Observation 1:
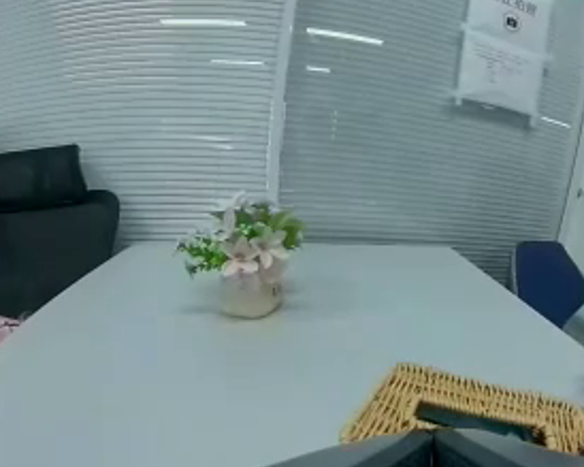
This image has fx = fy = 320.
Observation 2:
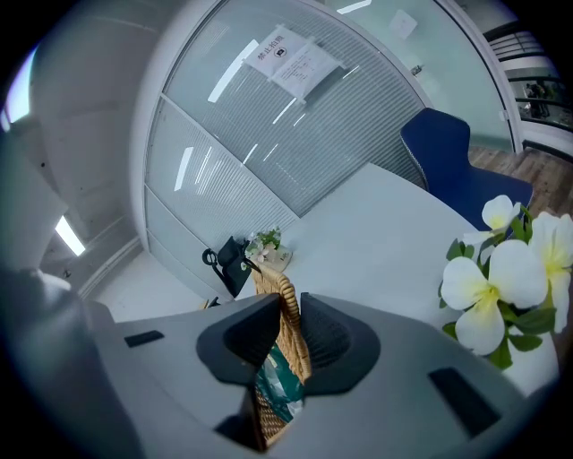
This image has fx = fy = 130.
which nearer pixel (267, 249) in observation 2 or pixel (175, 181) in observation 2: pixel (267, 249) in observation 2
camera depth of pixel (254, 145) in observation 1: 38.2 inches
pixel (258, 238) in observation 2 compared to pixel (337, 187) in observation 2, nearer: pixel (258, 238) in observation 2
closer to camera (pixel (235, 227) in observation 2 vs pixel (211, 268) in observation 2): pixel (235, 227) in observation 2
